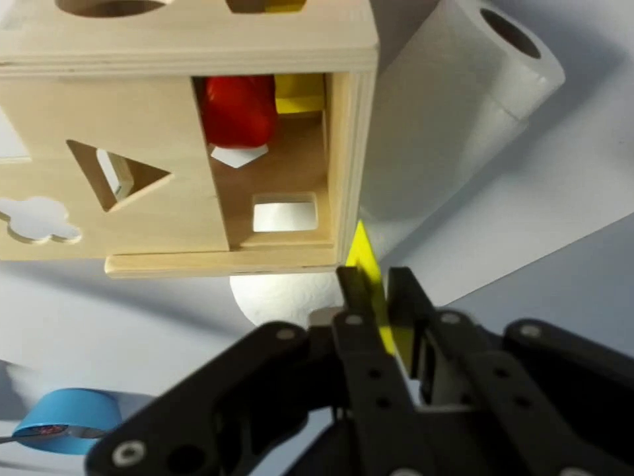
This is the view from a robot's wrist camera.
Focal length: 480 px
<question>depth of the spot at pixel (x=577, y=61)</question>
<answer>34.5cm</answer>
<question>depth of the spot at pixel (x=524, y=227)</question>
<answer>49.4cm</answer>
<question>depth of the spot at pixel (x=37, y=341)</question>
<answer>63.4cm</answer>
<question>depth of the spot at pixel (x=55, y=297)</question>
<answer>54.6cm</answer>
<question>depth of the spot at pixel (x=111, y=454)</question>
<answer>8.1cm</answer>
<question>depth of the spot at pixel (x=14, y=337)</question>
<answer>62.1cm</answer>
